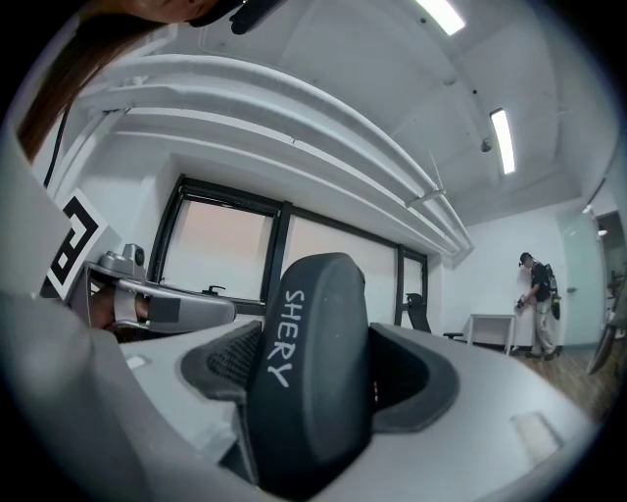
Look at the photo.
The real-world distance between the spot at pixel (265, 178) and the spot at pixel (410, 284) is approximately two thousand four hundred ninety-three millimetres.
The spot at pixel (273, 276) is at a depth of one thousand ninety-eight millimetres.
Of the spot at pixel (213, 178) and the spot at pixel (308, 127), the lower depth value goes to the spot at pixel (308, 127).
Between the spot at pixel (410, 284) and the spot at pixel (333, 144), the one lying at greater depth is the spot at pixel (410, 284).
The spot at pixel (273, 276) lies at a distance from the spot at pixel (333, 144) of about one thousand twenty-seven millimetres.
